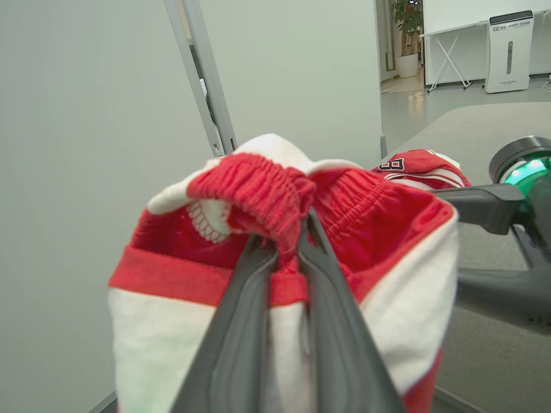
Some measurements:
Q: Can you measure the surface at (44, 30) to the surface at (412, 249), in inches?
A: approximately 25.7 in
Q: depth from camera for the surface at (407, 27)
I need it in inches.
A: approximately 166.7 in
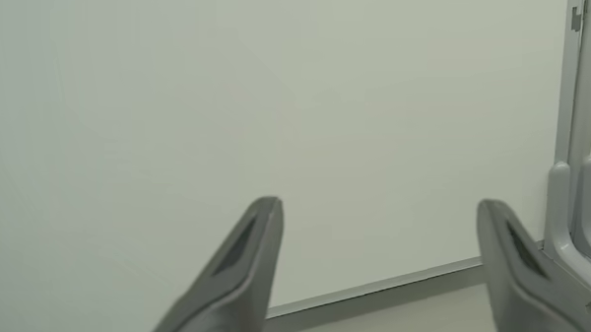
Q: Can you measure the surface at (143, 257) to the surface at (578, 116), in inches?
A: approximately 29.3 in
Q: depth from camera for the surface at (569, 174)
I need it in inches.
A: approximately 31.6 in
